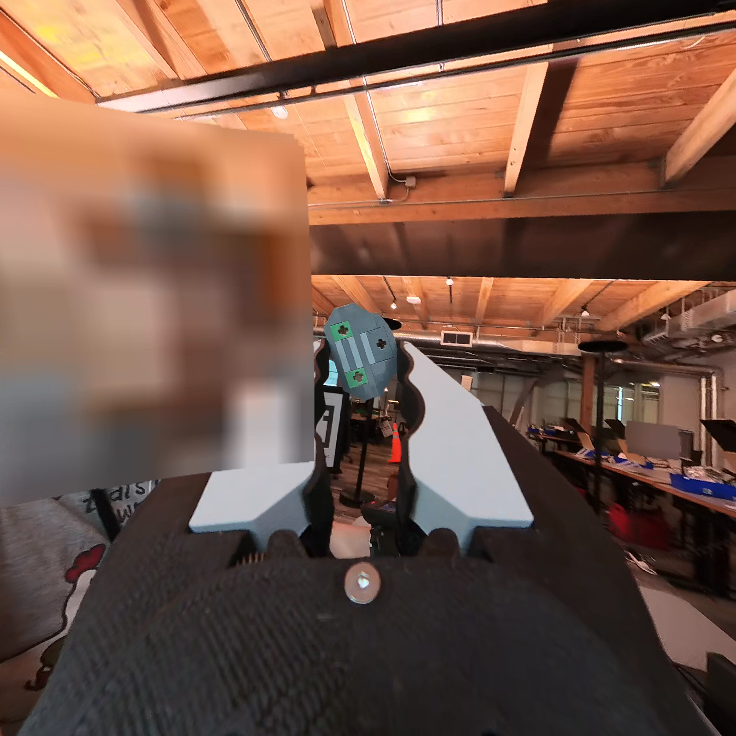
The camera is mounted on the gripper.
point (379, 158) depth from viewpoint	2.90 m.
depth of point (636, 65)	2.02 m.
sensor-to-point (702, 128) distance	2.21 m.
nearer item, point (302, 472) vs point (414, 377)	Point (302, 472).
point (467, 13) distance to camera	1.89 m.
